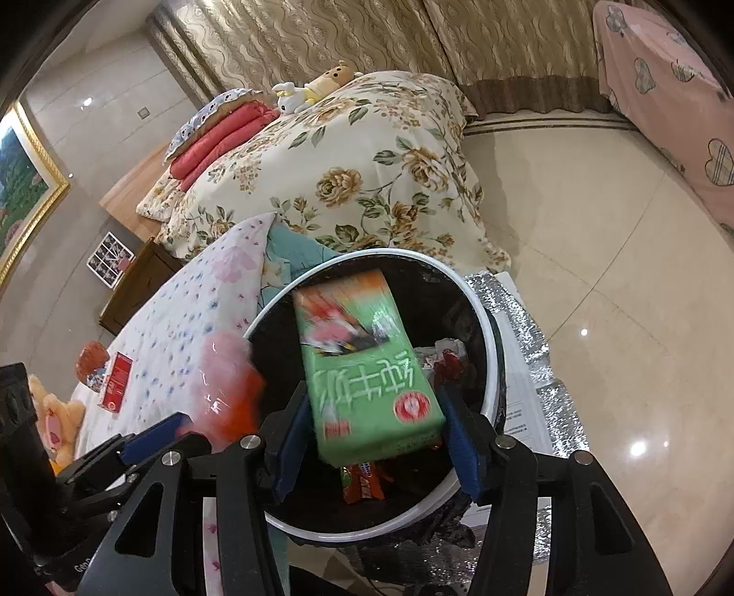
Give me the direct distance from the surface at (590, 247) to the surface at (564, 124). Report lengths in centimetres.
104.2 centimetres.

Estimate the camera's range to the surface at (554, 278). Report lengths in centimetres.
61.6 centimetres.

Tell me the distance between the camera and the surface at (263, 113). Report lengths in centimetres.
107.7 centimetres.

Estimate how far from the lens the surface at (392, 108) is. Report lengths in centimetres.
60.6 centimetres.

